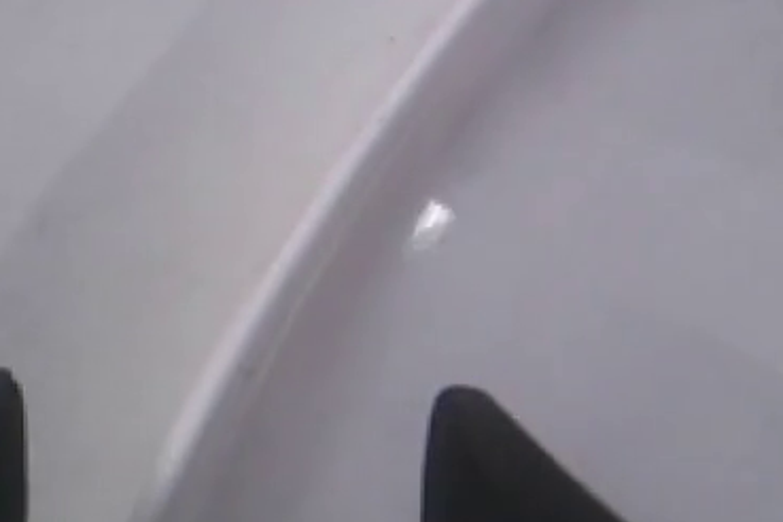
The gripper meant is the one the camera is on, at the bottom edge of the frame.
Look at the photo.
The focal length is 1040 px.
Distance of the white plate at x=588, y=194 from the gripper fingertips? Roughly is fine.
The distance from the fingertips to the white plate at x=588, y=194 is 12cm.
